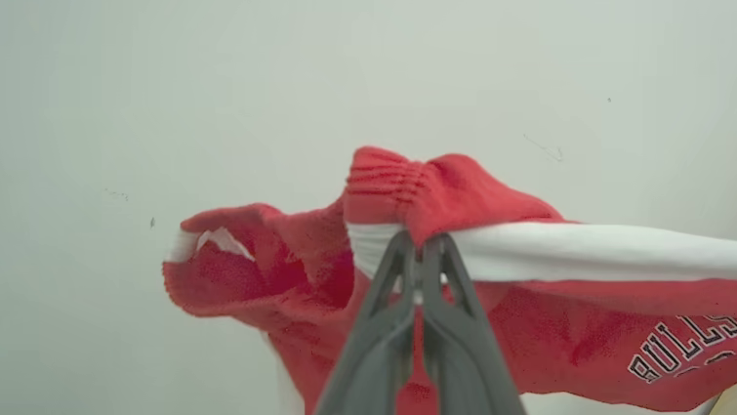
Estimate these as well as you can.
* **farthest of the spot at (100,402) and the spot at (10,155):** The spot at (100,402)
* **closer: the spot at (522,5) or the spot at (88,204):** The spot at (88,204)
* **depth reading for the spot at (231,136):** 44.5 centimeters
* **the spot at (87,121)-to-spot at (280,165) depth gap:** 6.8 centimeters
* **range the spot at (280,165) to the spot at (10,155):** 21.1 centimeters
